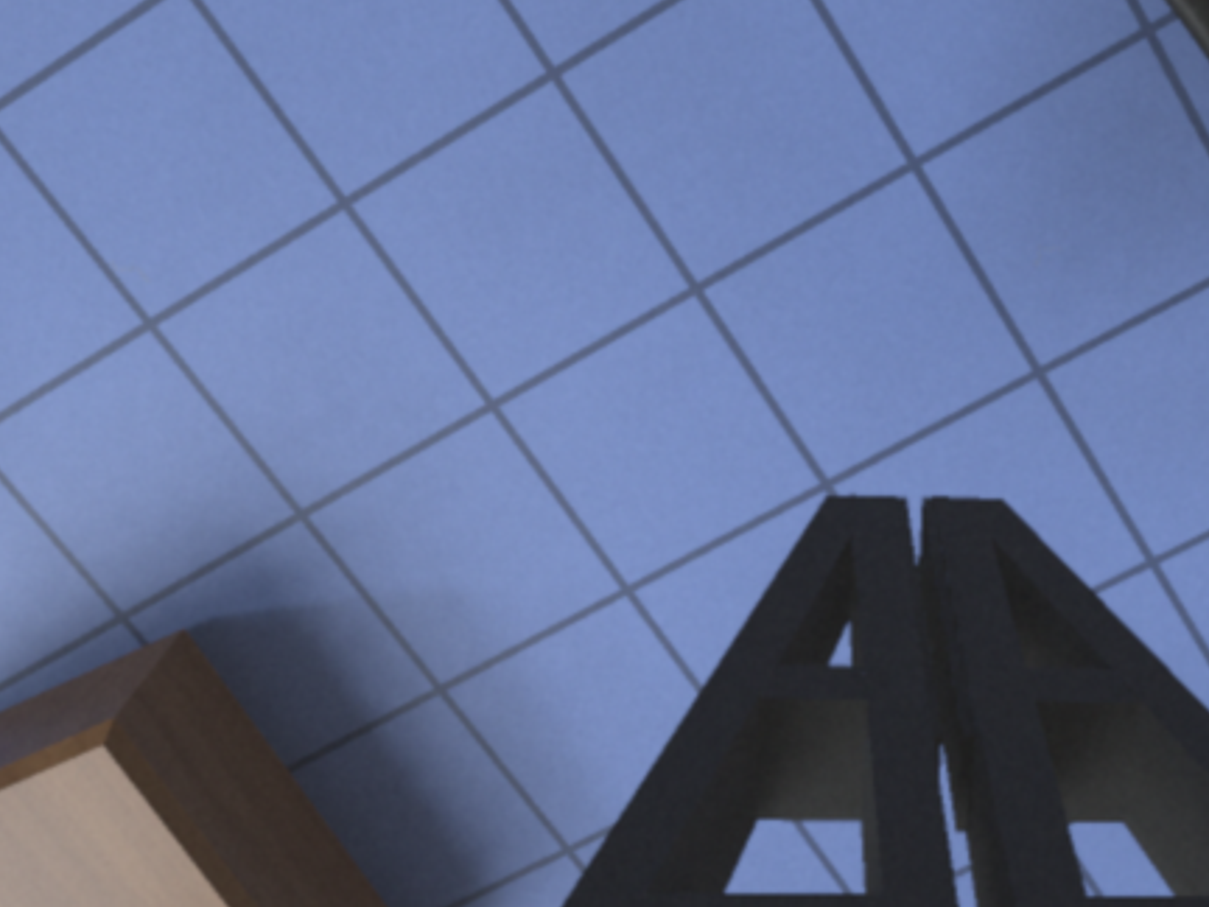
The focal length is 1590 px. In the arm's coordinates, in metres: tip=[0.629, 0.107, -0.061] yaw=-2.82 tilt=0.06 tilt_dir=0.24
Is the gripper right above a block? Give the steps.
Block: pixel (130, 860)
Going straight down, the gripper lands at: (908, 413)
Gap right in the image ~ -0.065 m
Gap up in the image ~ -0.037 m
Image right, in the arm's axes = (cos(yaw), sin(yaw)) = (cos(-2.82), sin(-2.82)) = (-0.949, -0.316)
Image up, in the arm's axes = (-sin(yaw), cos(yaw)) = (0.316, -0.949)
Move = gap right * image right + gap up * image up = -0.065 * (-0.949, -0.316) + (-0.037) * (0.316, -0.949) = (0.050, 0.056) m
New position = tip + move = (0.629, 0.107) + (0.050, 0.056) = (0.679, 0.163) m
Distance to move = sqrt(0.050**2 + 0.056**2) = 0.075 m
Lined up (within 0.02 m)? 0.075 >= 0.02, so no
